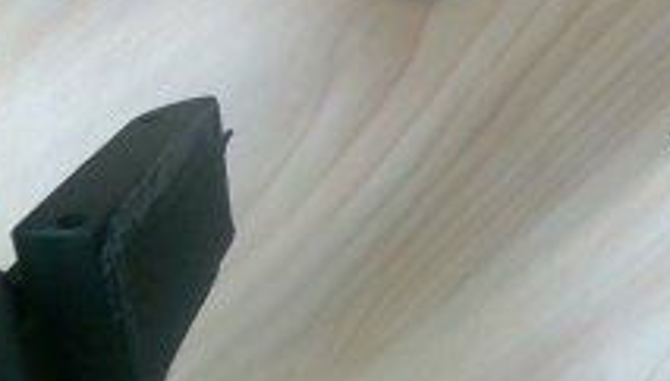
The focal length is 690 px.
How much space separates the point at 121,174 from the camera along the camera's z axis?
8.5 cm

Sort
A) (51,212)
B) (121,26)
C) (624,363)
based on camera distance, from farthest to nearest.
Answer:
(121,26), (624,363), (51,212)

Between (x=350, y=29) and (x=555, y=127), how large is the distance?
72 mm

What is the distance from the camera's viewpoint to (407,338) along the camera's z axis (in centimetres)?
20.4

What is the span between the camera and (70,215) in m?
0.077

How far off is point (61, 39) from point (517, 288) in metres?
0.164

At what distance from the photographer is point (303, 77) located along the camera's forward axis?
218 millimetres

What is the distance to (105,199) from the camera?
0.080 meters

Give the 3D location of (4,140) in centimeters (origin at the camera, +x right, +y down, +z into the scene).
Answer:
(-10.2, -1.6, 22.8)

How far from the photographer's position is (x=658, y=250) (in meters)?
0.198

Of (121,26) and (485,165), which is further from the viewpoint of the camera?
(121,26)

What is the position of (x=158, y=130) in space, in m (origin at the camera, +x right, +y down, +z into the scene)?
(-0.024, -0.008, 0.097)

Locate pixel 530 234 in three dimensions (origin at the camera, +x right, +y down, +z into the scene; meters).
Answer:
(0.060, 0.013, 0.203)

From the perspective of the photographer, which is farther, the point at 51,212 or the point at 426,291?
the point at 426,291

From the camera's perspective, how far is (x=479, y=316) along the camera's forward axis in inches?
7.95

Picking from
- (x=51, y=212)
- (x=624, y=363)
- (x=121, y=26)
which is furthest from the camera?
(x=121, y=26)

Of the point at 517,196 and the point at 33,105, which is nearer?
the point at 517,196

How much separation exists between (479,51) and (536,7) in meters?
0.024

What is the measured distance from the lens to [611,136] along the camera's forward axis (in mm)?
204

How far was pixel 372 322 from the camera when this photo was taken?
20.6cm

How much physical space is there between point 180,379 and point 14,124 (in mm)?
96

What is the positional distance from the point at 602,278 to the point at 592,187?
0.028 metres

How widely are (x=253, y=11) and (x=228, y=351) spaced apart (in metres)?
0.106
